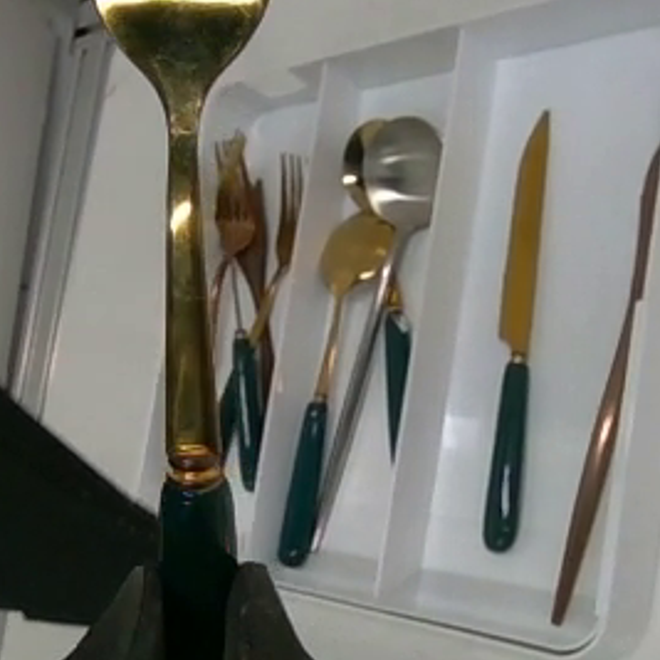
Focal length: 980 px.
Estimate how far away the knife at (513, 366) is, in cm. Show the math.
Actual size ≈ 18.7 cm
Edges: (499, 550), (532, 131)
Size in pixels = √((532 - 499)² + (550 - 131)²) = 420 px
Distance from the camera = focal length × actual size / size in pixels = 980 × 18.7 / 420 = 43.6 cm
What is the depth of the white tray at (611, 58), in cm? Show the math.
Actual size ≈ 26.7 cm
Edges: (407, 617), (468, 26)
Size in pixels = √((468 - 407)² + (617 - 26)²) = 594 px
Distance from the camera = focal length × actual size / size in pixels = 980 × 26.7 / 594 = 44.1 cm
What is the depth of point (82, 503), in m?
0.18
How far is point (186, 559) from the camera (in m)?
0.13
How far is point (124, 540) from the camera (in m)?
0.18
